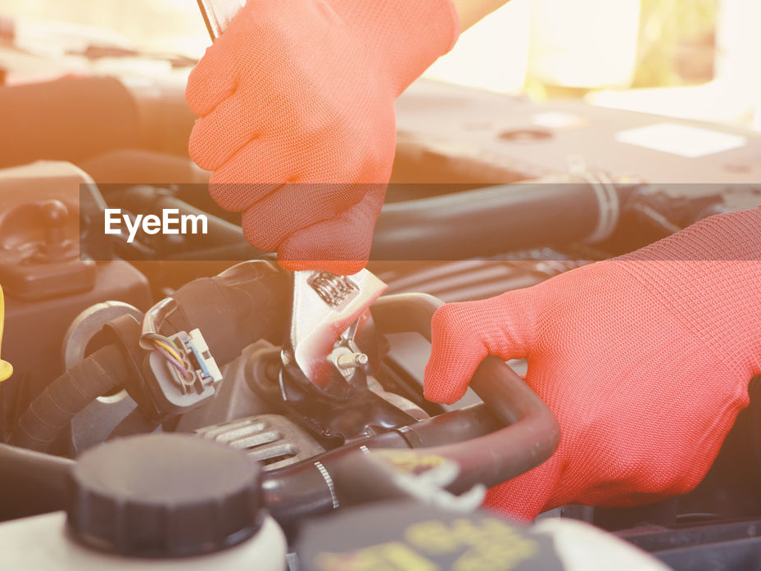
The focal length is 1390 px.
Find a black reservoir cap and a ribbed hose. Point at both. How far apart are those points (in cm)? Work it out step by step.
Black reservoir cap: at (165, 496), depth ~ 41.7 cm
Ribbed hose: at (69, 398), depth ~ 56.8 cm
Gap across the image ~ 4.8 cm
Depth gap = 56.8 - 41.7 = 15.1 cm
Distance = sqrt(gap across the image**2 + depth gap**2) = sqrt(4.8**2 + 15.1**2) = 15.8 cm
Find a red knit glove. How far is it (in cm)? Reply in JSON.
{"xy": [318, 103], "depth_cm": 63.1}
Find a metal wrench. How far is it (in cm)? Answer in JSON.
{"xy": [311, 290], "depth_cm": 60.5}
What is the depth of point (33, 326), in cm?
66.6
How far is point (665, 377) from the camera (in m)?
0.582
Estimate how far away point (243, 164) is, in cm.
64.3
